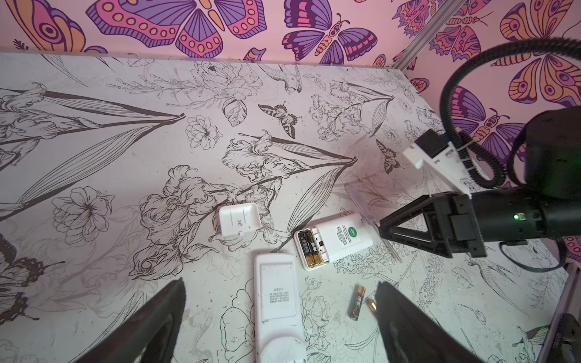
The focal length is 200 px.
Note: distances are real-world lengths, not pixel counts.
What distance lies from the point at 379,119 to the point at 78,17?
62.3 centimetres

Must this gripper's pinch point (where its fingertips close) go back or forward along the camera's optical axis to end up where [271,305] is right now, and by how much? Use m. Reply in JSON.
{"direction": "forward", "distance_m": 0.143}

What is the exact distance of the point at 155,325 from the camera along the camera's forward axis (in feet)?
0.243

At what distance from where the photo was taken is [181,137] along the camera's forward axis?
0.318 metres

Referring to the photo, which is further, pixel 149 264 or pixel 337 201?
pixel 337 201

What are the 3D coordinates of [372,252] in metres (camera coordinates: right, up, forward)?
(0.156, -0.117, 0.341)

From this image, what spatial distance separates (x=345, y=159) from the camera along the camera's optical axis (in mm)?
422

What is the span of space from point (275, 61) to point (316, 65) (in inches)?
4.41

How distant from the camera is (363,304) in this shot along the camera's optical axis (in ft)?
0.965

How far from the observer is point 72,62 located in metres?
0.314

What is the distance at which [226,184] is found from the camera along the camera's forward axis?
1.008 feet

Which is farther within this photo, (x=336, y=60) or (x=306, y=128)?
(x=336, y=60)

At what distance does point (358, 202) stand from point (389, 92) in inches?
17.17

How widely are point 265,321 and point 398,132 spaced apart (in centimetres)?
53.3

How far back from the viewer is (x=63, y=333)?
186 millimetres

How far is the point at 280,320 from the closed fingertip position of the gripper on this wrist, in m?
0.174

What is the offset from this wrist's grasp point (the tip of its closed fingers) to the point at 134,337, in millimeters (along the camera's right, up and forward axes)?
(-45, 3, -29)

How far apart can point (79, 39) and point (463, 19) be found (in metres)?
0.969

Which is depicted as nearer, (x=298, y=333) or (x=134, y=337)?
(x=134, y=337)

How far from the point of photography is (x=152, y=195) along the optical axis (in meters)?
0.265

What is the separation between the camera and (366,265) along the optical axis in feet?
1.070

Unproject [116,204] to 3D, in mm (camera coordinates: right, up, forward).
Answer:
(-196, -31, 246)

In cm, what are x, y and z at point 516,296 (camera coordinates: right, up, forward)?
(47.5, -22.3, 40.8)

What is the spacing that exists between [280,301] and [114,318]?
16.9 centimetres

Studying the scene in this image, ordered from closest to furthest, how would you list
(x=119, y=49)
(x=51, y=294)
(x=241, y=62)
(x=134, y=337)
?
(x=134, y=337) → (x=51, y=294) → (x=119, y=49) → (x=241, y=62)

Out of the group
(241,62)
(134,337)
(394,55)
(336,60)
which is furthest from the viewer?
(394,55)

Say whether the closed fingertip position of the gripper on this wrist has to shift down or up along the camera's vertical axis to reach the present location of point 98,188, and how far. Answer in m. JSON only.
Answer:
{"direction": "up", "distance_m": 0.038}
